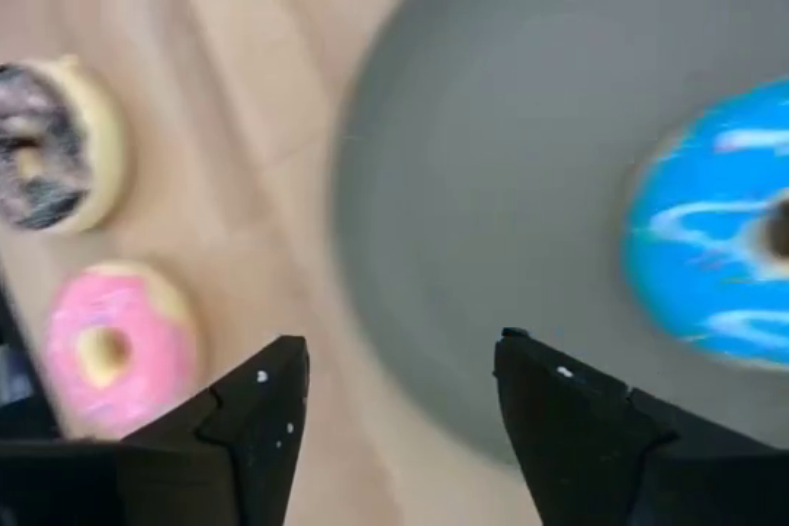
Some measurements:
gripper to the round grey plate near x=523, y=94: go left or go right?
right
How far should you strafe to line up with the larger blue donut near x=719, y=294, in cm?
right 8.9
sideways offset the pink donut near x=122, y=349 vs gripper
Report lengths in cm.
left 12.9
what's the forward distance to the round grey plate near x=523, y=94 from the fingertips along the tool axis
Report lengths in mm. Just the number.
79
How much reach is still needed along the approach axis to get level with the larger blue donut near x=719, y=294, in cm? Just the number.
2.2
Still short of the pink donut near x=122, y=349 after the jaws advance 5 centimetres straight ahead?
yes
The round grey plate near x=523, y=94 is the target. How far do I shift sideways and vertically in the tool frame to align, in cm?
right 4.7, up 5.3
